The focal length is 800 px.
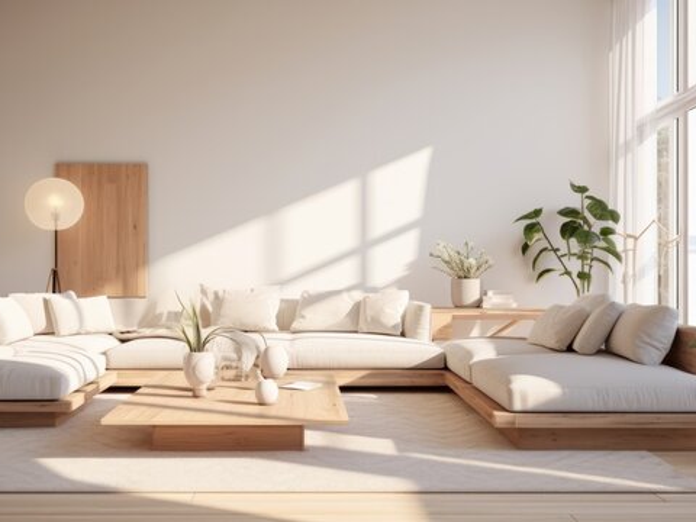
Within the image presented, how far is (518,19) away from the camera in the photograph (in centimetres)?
762

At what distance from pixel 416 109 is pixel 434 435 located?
3.86 meters

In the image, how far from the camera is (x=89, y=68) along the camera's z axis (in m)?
7.36

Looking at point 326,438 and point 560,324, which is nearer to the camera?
point 326,438

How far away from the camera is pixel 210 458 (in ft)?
12.7

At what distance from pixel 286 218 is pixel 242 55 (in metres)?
1.57

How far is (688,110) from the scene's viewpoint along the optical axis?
6461 mm

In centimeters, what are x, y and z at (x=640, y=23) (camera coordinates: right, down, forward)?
(247, -201, 696)

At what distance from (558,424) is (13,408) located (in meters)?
2.96

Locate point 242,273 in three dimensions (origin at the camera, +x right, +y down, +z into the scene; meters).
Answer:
(-0.97, 0.11, 7.40)

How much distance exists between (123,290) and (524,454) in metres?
4.40

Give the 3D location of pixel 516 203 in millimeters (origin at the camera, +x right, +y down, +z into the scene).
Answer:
(1568, -533, 7578)

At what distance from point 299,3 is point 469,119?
1.92m

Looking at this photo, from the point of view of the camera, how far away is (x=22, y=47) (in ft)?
24.0

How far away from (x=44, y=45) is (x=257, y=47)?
1985 mm

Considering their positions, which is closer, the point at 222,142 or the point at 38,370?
the point at 38,370

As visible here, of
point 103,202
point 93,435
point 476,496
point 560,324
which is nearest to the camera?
point 476,496

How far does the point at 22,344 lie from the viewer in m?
5.48

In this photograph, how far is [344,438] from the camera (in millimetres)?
4381

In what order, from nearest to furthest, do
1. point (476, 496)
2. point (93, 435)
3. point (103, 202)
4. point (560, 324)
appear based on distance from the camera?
1. point (476, 496)
2. point (93, 435)
3. point (560, 324)
4. point (103, 202)

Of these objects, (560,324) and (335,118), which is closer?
(560,324)

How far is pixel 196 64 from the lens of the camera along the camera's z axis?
742 centimetres

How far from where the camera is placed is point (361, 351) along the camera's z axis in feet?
19.8
